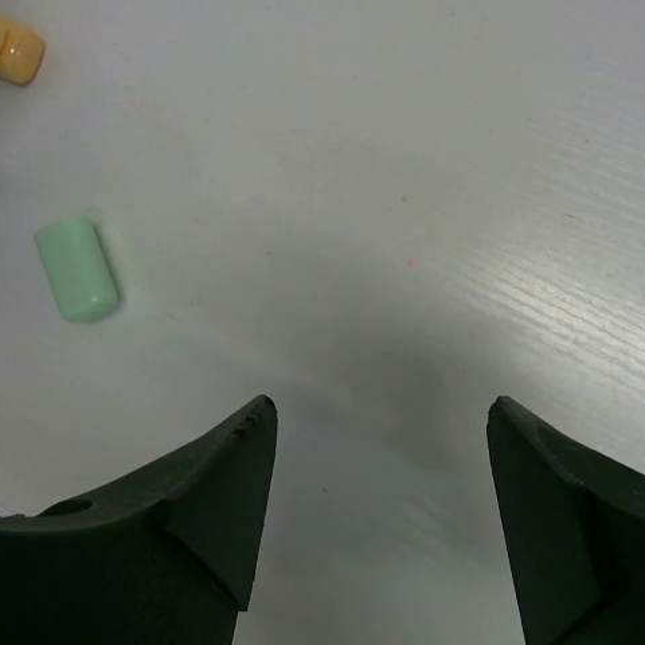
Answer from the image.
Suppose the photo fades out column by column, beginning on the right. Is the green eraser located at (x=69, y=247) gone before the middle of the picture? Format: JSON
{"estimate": "no"}

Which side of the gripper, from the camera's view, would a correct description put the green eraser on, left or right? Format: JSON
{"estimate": "left"}

